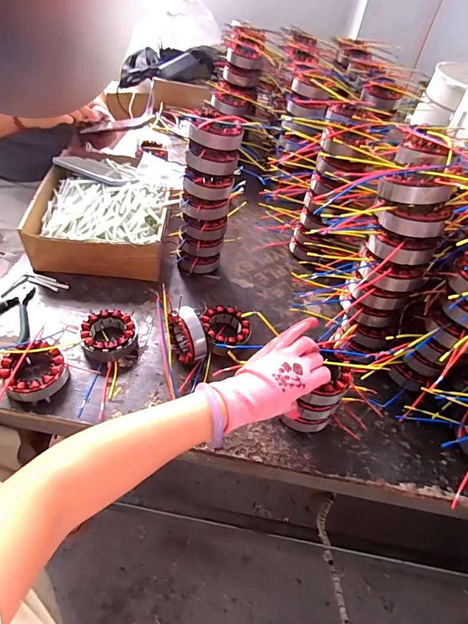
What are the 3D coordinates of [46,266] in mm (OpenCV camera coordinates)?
(-340, -81, 665)

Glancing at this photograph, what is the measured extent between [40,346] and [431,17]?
158.1 cm

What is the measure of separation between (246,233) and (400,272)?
0.41 m

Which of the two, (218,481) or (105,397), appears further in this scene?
(218,481)

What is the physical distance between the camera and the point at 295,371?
1.406 feet

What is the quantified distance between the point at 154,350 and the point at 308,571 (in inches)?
27.37

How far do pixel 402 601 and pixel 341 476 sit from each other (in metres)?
0.63

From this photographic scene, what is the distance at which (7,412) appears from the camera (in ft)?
1.61

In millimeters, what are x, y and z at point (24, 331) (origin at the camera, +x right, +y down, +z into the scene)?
(-337, 32, 586)

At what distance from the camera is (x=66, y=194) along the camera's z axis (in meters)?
0.72

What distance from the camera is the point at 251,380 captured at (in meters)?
0.42

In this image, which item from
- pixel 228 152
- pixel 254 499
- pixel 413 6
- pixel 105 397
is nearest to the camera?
pixel 105 397

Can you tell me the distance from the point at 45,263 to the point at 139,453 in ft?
1.53

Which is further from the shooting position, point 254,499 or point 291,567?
point 254,499

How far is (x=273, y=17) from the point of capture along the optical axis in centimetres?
173.3

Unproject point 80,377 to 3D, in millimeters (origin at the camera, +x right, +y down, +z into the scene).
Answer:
(-235, 101, 556)

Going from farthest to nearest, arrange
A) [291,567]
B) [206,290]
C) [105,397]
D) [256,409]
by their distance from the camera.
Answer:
[291,567] → [206,290] → [105,397] → [256,409]

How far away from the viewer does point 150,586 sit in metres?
0.82

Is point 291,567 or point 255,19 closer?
point 291,567

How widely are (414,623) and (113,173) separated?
1.21 m

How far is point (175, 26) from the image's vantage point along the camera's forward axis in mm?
1357

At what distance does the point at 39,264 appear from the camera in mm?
663

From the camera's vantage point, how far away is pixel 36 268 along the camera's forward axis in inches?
26.22
